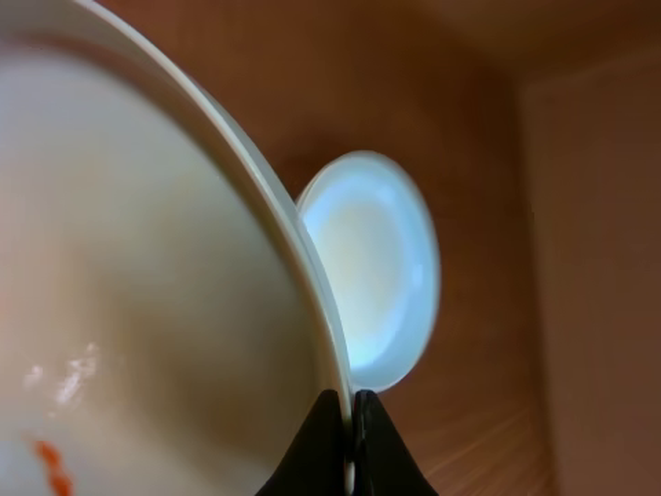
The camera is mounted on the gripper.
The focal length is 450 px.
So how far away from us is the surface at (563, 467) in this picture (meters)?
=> About 0.666 meters.
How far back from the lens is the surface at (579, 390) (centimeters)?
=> It's about 65.5 centimeters away.
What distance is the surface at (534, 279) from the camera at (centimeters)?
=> I'd say 70.0 centimeters.
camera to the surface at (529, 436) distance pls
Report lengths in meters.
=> It's 0.609 meters away.
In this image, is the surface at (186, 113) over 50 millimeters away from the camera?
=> Yes.
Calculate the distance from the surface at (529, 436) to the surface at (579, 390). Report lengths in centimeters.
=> Best guess: 11.7 centimeters.
